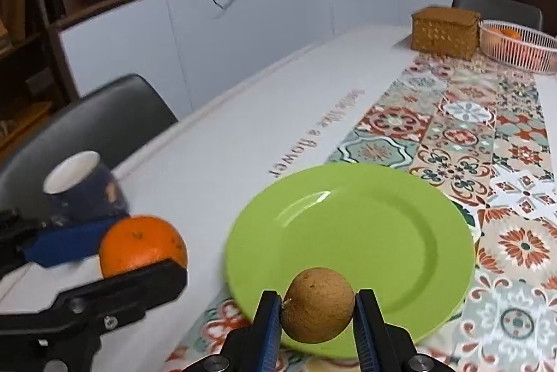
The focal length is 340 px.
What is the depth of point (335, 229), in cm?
31.9
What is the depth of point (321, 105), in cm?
53.3
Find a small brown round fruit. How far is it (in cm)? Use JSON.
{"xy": [319, 304], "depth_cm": 10.9}
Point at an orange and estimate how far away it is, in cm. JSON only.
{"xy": [143, 244], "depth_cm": 12.3}
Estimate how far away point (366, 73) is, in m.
0.639
